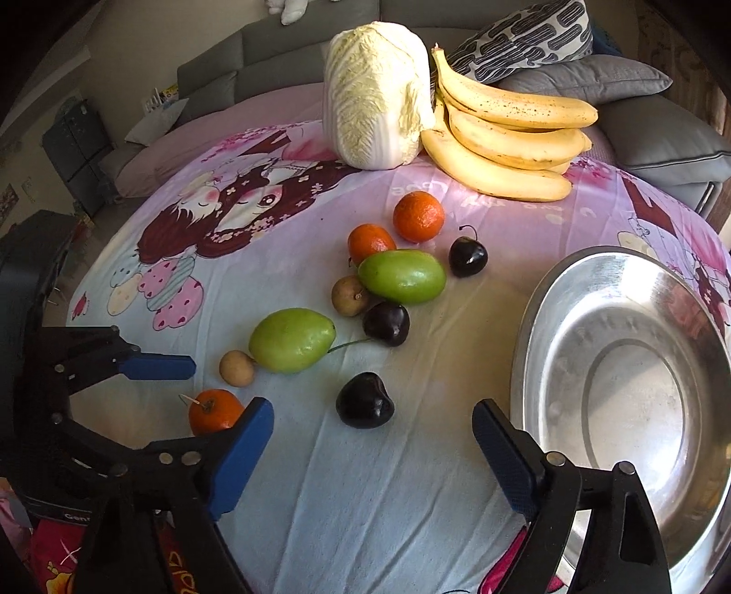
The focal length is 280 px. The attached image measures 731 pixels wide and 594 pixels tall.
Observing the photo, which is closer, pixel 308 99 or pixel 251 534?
pixel 251 534

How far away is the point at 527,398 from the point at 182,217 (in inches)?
16.63

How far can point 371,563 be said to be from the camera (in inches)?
4.03

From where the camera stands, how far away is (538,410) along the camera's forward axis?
12.9 cm

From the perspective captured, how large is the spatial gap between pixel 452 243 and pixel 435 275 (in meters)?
0.056

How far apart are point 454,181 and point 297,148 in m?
0.249

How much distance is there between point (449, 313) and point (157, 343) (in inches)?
9.67

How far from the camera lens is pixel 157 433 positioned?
15.5cm

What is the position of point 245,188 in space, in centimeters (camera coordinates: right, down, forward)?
(-16.2, -17.3, 30.8)

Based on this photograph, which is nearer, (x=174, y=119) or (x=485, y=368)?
(x=485, y=368)

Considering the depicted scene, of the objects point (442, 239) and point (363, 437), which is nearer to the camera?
point (363, 437)

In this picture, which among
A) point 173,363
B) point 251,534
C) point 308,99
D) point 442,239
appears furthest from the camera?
point 308,99

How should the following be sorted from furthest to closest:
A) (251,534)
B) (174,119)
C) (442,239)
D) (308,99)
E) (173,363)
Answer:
(174,119) > (308,99) > (442,239) > (173,363) > (251,534)

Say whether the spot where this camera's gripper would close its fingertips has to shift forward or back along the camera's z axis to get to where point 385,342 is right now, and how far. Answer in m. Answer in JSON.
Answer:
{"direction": "forward", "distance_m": 0.037}

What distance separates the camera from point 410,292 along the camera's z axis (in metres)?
0.165

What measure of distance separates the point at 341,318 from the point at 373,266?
43mm

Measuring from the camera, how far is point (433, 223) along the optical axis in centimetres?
19.1

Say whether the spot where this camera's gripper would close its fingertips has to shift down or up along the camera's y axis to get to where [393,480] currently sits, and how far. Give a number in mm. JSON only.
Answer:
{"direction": "down", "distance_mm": 44}

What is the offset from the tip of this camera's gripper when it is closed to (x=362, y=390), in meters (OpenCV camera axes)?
(-0.005, -0.003, 0.007)

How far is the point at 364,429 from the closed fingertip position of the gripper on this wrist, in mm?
26

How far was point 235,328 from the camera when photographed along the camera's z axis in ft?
0.638

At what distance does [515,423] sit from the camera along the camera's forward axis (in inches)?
4.17

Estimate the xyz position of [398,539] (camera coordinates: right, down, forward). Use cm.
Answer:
(1.4, 10.7, 10.8)

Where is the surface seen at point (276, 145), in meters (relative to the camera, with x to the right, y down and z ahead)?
(-0.156, -0.292, 0.379)

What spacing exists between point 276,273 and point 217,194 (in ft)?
0.684

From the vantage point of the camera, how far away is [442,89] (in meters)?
0.196

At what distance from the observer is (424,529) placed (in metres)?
0.109
